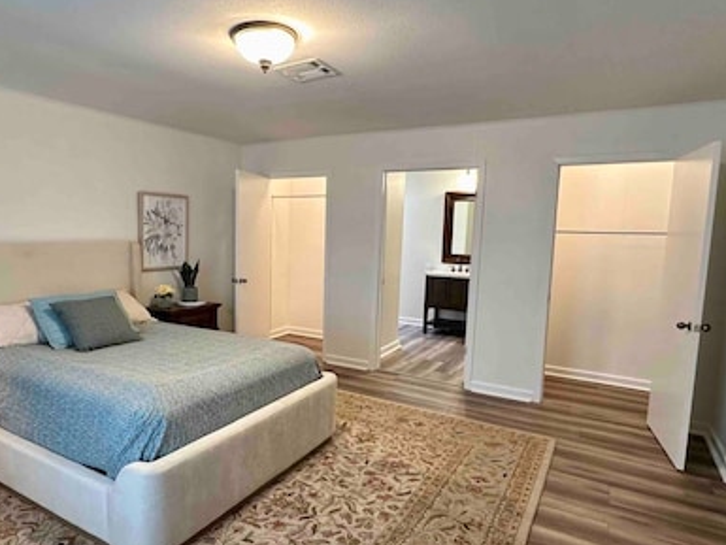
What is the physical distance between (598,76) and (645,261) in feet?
7.91

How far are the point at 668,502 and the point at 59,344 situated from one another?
11.8ft

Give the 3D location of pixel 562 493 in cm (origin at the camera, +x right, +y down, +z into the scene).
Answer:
(108, 123, 282)

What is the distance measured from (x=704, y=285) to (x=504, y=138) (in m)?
1.85

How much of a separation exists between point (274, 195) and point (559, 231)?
133 inches

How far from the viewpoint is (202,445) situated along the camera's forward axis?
2109 millimetres

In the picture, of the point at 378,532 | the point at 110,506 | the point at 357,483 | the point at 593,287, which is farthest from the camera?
the point at 593,287

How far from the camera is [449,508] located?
2554 mm

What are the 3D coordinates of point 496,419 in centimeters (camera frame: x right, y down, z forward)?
(99, 113, 386)

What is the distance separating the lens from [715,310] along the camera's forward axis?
3.79 m

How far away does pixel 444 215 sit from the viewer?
706cm

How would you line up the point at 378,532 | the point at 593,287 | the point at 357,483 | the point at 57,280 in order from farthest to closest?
1. the point at 593,287
2. the point at 57,280
3. the point at 357,483
4. the point at 378,532

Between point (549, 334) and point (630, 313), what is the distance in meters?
0.73

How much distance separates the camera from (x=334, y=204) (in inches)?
195

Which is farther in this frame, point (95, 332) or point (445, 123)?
point (445, 123)

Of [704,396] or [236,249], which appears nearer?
[704,396]

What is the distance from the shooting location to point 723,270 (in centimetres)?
377

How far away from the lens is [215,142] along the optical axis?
200 inches

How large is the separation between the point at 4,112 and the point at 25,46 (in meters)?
1.01

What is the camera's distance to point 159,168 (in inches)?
173

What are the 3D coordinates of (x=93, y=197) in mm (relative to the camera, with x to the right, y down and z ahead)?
(-2244, -621, 3785)

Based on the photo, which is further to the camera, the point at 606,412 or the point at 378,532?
the point at 606,412

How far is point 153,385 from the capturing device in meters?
2.17
